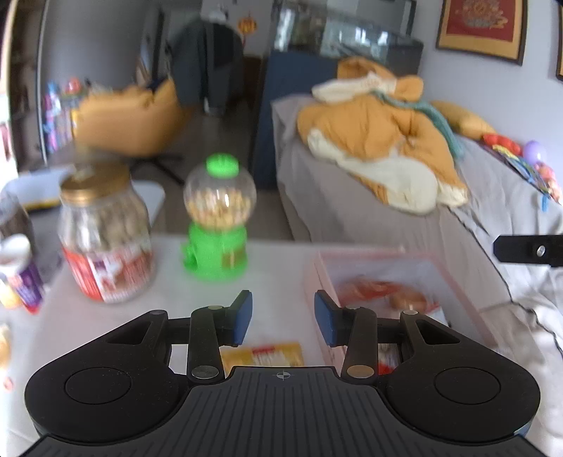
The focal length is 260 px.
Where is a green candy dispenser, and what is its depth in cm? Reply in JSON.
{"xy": [220, 192], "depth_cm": 28.3}
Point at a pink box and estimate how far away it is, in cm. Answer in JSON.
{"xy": [335, 265], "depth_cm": 32.0}
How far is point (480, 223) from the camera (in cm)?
80.5
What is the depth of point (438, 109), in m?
1.006
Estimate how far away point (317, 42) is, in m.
1.267
